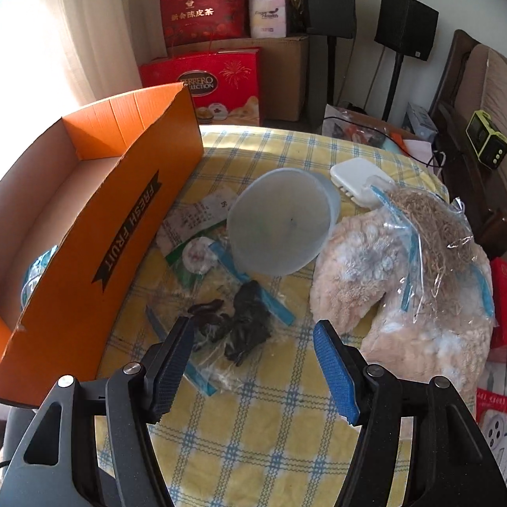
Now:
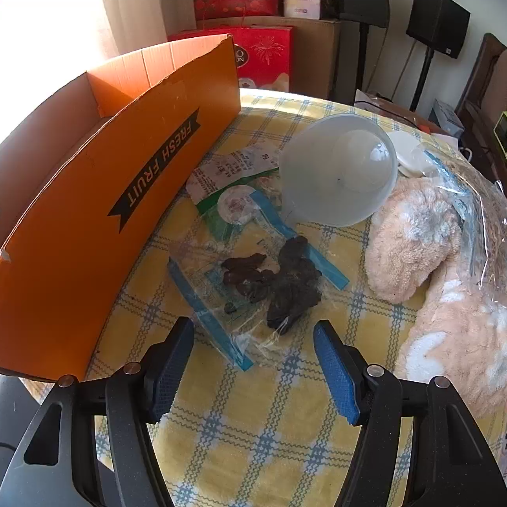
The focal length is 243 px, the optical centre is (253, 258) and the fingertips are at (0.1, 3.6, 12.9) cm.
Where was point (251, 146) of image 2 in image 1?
[211, 194]
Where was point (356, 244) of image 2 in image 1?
[304, 283]
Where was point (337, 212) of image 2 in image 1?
[281, 260]
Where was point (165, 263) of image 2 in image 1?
[143, 309]
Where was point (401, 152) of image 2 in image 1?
[353, 184]
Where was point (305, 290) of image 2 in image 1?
[257, 328]
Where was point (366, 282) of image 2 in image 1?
[312, 317]
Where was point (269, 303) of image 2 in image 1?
[226, 341]
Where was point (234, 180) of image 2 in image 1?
[195, 232]
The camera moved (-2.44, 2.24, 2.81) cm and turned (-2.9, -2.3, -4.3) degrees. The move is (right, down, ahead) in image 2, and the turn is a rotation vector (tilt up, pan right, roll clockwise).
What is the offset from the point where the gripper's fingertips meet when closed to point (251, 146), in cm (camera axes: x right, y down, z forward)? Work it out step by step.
In image 1: (211, 194)
Lens distortion: too large to triangulate
Depth ≈ 19.7 cm
Right of the camera ≈ -0.2 cm
Down from the camera ≈ -9.8 cm
Offset = (right, down, depth) - fingertips = (-0.2, -9.8, 19.7) - (0.1, 3.6, 12.9) = (-0.3, -13.4, 6.8) cm
Would the fingertips close on that exact spot? no
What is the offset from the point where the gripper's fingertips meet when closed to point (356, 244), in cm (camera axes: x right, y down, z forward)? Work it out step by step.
In image 1: (304, 283)
Lens distortion: too large to triangulate
Depth ≈ 15.7 cm
Right of the camera ≈ 7.1 cm
Down from the camera ≈ -0.9 cm
Offset = (right, down, depth) - fingertips = (7.1, -0.9, 15.7) - (0.1, 3.6, 12.9) = (7.0, -4.5, 2.8) cm
Would the fingertips close on that exact spot? no
